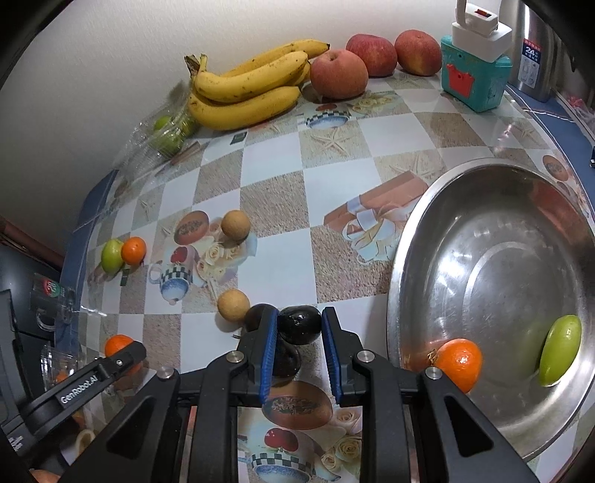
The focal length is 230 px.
Question: Point to a dark fruit, then give the depth in m.
Answer: (299,324), 0.119 m

Question: What's the z-distance of the steel bowl located at (417,238) from the camera? Answer in a sentence.
Answer: The steel bowl located at (417,238) appears at a camera distance of 0.126 m.

